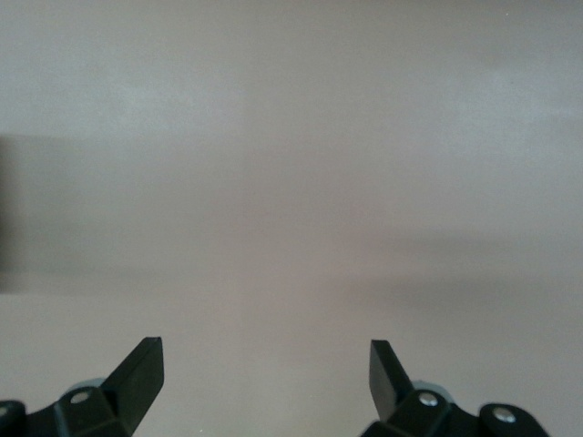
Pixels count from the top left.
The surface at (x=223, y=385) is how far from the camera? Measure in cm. 59.7 cm.
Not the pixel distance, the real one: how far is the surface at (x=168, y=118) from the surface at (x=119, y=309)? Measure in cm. 31.8 cm.
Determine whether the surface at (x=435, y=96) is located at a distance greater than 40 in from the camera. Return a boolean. False
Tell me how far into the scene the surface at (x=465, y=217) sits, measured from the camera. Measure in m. 0.541 m.
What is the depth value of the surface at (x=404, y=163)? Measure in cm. 52.7 cm.
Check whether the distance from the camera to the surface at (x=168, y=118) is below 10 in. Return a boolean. False
